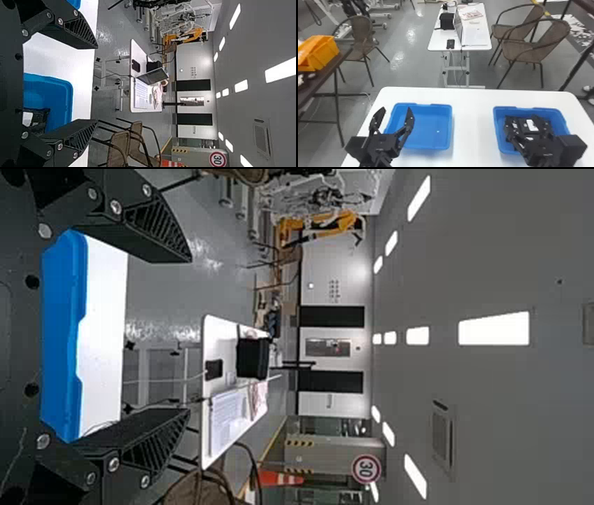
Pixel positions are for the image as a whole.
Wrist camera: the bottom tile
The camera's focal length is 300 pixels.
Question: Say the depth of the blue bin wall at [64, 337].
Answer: 394 millimeters

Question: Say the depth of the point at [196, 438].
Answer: 2642 millimeters

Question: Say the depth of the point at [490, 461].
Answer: 2828 millimeters

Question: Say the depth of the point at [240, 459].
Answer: 4275 millimeters

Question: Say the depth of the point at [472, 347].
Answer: 3203 millimeters

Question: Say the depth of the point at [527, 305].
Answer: 2352 millimeters

